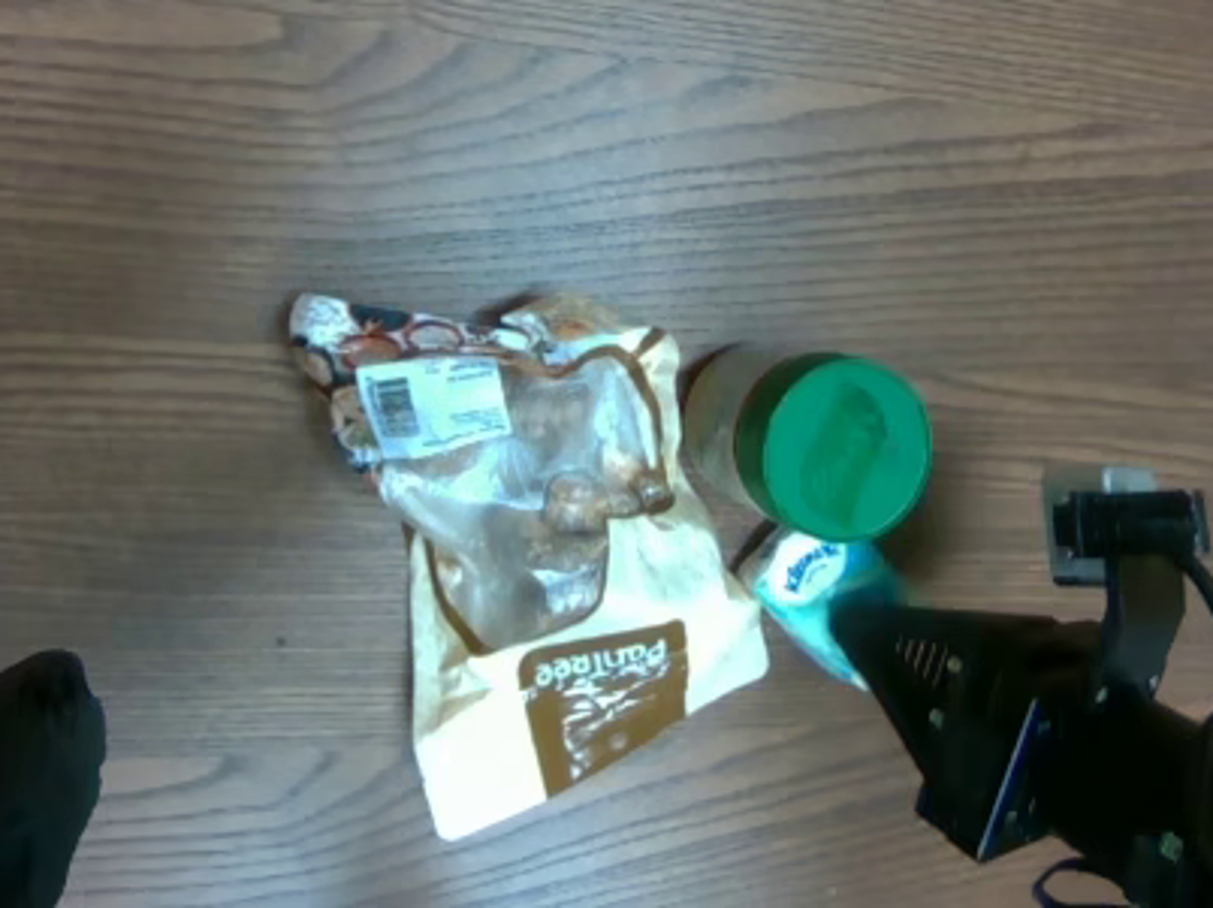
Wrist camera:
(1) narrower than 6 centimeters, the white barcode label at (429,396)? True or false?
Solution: True
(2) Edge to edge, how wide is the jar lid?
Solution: 7 centimeters
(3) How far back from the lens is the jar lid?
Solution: 34 centimeters
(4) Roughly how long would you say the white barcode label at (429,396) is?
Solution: 5 centimeters
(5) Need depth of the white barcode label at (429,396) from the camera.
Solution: 35 centimeters
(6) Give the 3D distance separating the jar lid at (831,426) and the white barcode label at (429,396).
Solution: 14 centimeters
